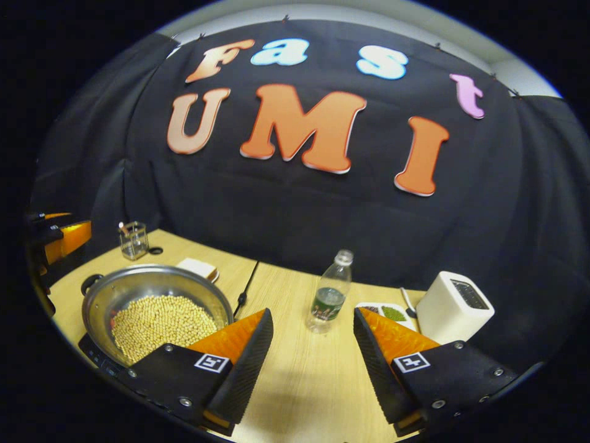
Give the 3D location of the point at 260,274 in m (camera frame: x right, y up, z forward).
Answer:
(-0.102, -0.170, 0.540)

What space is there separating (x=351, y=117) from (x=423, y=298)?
2.141ft

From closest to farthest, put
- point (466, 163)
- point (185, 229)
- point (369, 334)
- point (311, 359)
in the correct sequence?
point (369, 334) → point (311, 359) → point (466, 163) → point (185, 229)

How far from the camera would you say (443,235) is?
0.572 meters

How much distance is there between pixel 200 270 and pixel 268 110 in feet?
1.848

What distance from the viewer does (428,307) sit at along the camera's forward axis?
0.371 metres

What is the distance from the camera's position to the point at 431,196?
549mm

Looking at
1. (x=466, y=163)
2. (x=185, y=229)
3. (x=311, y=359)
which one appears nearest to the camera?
(x=311, y=359)

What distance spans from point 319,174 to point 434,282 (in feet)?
1.626

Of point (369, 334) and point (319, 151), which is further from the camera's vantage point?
point (319, 151)

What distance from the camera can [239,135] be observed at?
56.6 centimetres

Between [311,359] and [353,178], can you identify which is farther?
[353,178]

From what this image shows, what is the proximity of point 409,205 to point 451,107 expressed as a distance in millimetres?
486

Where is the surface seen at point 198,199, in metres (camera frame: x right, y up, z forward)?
(-0.348, 0.092, 0.646)

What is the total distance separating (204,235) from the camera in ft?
2.335

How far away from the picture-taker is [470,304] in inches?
10.17

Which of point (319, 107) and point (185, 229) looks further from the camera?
point (185, 229)

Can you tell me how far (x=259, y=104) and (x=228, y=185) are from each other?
0.328m

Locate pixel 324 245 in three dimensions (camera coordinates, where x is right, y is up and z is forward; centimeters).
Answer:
(10.0, -9.5, 66.6)

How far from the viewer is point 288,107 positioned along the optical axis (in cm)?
53.1

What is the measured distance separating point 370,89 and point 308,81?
210mm

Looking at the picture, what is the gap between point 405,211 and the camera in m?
0.582

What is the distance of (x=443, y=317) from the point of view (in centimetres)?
28.7
